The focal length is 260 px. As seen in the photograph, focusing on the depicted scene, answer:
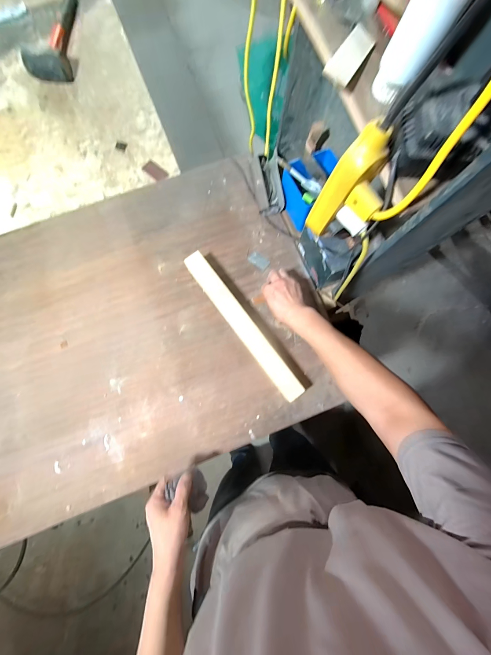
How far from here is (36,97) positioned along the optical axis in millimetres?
784

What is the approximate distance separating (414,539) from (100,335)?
2.143 feet

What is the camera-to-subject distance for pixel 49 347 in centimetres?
60.5

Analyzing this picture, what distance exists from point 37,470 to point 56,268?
464 millimetres

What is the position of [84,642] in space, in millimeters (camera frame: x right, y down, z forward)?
(-827, 1617, 1315)

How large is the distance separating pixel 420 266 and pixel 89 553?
95.04 inches

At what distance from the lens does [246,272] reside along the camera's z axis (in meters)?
0.64

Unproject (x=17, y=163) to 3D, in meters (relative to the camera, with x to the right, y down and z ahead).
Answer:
(-0.655, -0.471, 0.734)

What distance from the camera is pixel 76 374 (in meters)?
0.59

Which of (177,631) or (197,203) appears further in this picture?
(197,203)

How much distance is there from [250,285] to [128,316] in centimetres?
30.7

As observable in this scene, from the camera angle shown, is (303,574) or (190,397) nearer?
(303,574)

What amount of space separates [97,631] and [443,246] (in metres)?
2.95

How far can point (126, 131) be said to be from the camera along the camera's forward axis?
76.3cm

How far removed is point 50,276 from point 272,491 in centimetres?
71.6

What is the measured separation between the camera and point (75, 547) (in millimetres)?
1306

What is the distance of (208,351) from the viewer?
60.2 centimetres

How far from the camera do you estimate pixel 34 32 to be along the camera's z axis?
2.743ft

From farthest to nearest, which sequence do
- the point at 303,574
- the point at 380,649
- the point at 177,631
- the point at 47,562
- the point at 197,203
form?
the point at 47,562 → the point at 197,203 → the point at 177,631 → the point at 303,574 → the point at 380,649

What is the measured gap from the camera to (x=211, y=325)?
61.3 cm

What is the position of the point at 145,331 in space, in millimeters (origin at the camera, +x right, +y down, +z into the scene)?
(-237, 10, 608)

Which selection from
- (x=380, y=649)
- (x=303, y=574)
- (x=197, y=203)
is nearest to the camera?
(x=380, y=649)

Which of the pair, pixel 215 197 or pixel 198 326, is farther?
pixel 215 197
